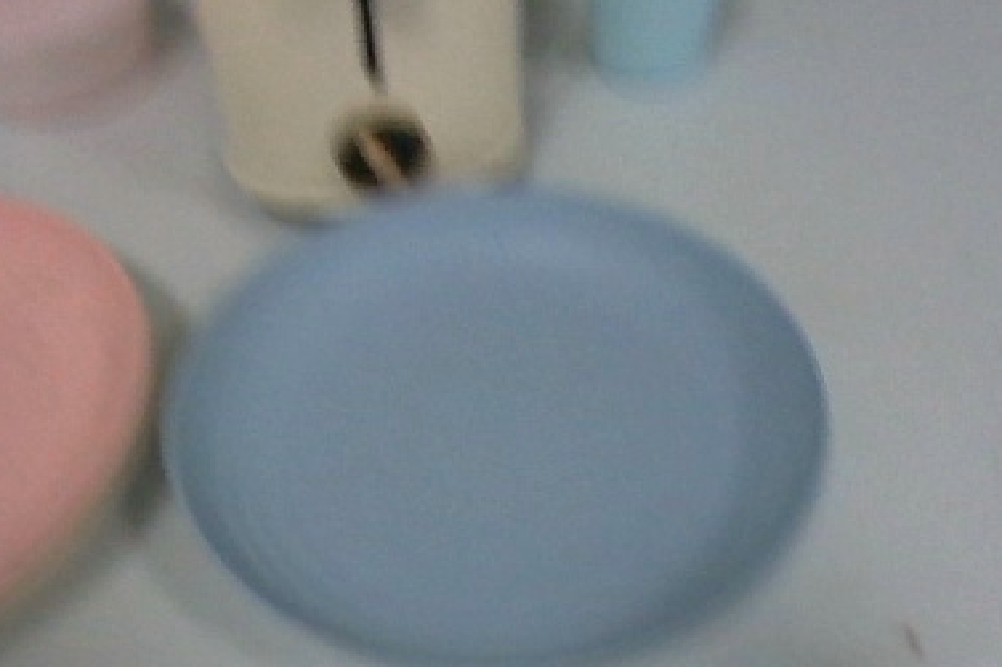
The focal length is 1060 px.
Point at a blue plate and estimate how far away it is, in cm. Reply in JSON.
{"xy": [501, 434], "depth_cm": 41.4}
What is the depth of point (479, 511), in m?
0.387
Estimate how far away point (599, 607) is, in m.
0.354
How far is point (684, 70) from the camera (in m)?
0.528
